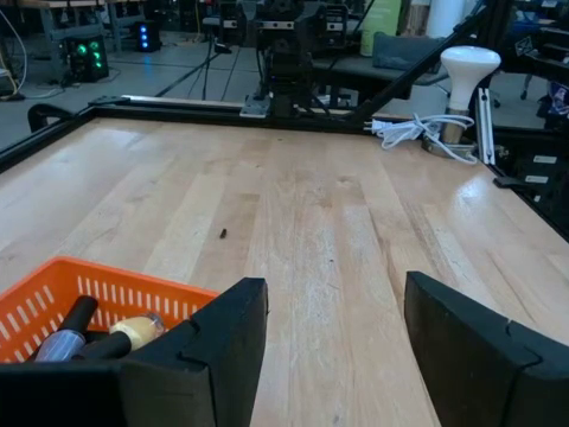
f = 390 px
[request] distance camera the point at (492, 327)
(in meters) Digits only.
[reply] 0.070
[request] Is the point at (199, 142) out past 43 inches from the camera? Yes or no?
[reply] No.
